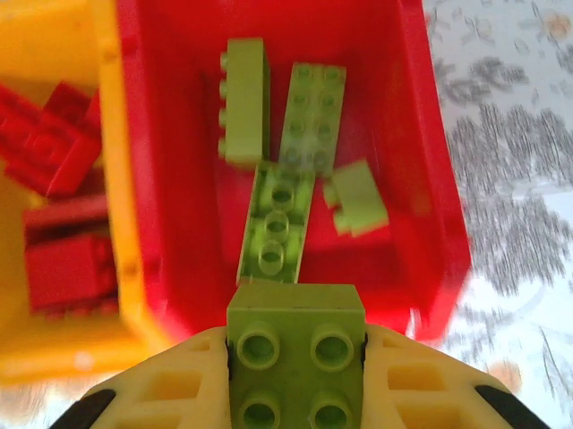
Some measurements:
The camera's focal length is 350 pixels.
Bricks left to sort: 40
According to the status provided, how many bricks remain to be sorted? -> 40 bricks
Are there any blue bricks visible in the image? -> No, no blue bricks are visible.
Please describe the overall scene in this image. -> A gripper holds a green toy brick over a red container in which other green bricks are lying. To the left is an orange-yellow container holding red bricks. Both containers rest on a pale surface with a grey floral pattern.
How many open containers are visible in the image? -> Two containers
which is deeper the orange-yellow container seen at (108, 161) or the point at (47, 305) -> the point at (47, 305)
